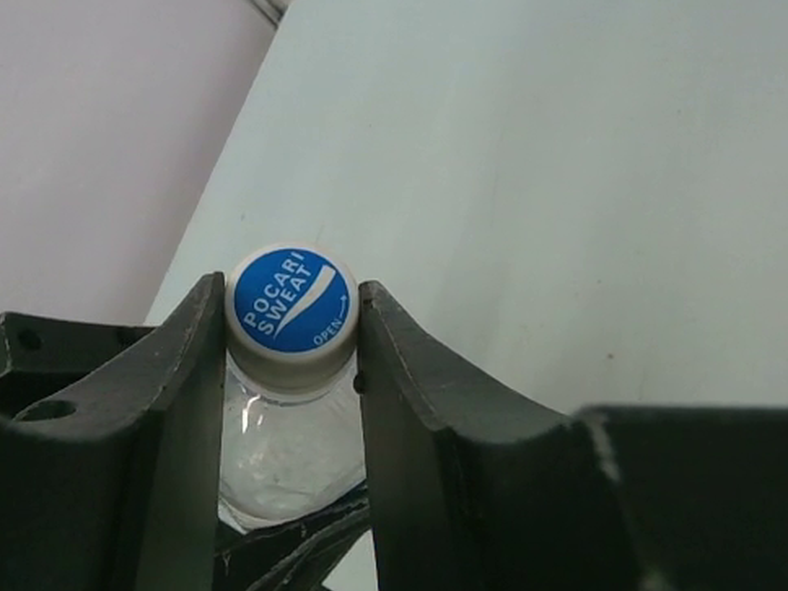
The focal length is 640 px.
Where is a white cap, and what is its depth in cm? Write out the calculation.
Location: (290, 298)
Edge pixels: (292, 243), (292, 393)
Size in the image = 393 - 243 = 150 px
Real size ~ 3.2 cm
Distance from the camera = focal length * real size / size in the image = 640 * 3.2 / 150 = 13.7 cm
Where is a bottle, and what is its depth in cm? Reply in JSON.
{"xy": [290, 437], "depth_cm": 16.1}
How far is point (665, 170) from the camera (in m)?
0.519
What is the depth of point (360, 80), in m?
0.815
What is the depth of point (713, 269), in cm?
46.3
